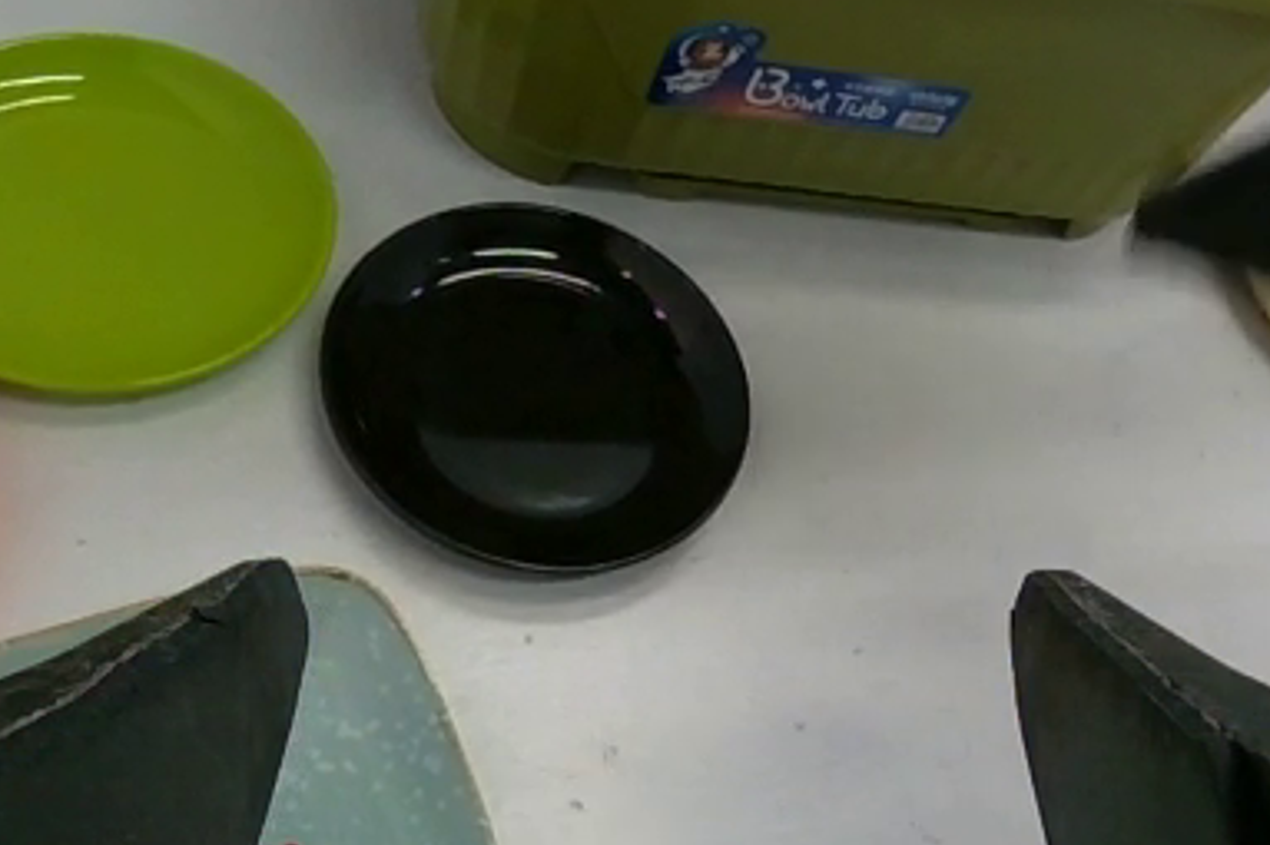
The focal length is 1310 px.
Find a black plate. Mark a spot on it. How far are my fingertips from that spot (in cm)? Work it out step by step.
Where the fingertips would meet: pixel (651, 596), depth ≈ 14.9 cm
Black plate: pixel (535, 386), depth ≈ 46.1 cm
Forward = object depth - fingertip depth = 46.1 - 14.9 = 31.2 cm
Right of the fingertips ≈ -5.2 cm
Down from the fingertips ≈ -3.9 cm
Total distance = sqrt(forward^2 + right^2 + down^2) = sqrt(31.2^2 + (-5.2)^2 + (-3.9)^2) = 31.9 cm
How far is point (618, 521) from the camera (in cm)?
43.9
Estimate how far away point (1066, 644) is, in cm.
12.7
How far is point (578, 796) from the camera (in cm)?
39.9
